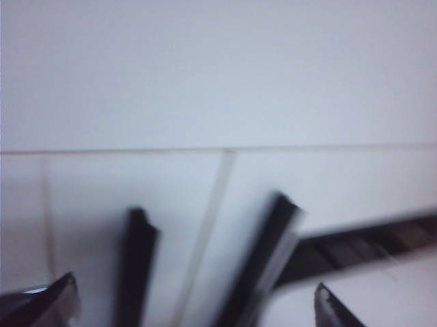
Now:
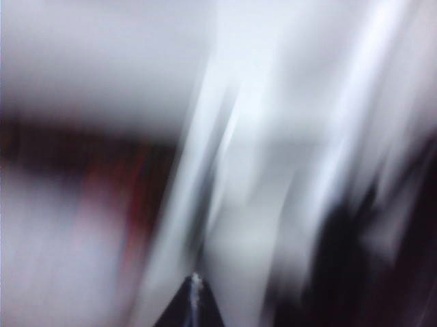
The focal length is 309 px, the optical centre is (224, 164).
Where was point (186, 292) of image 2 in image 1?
on the gripper
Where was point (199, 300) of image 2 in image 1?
on the gripper
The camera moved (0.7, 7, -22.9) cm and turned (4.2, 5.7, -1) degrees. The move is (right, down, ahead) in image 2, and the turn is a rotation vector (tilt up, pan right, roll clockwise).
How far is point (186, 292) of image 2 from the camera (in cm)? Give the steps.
Same point in image 1: it moves with the camera, so can't triangulate
Estimated depth ~ 8.7 cm
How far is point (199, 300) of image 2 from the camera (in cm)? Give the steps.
Same point in image 1: it moves with the camera, so can't triangulate
Estimated depth ~ 8.4 cm
